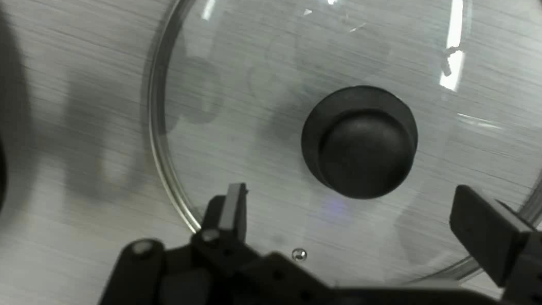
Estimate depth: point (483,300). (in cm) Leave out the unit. 9.4
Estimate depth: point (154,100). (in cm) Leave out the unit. 24.1
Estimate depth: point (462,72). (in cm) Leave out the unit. 21.9
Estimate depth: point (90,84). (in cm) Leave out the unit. 24.5
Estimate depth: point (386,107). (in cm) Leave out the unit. 20.5
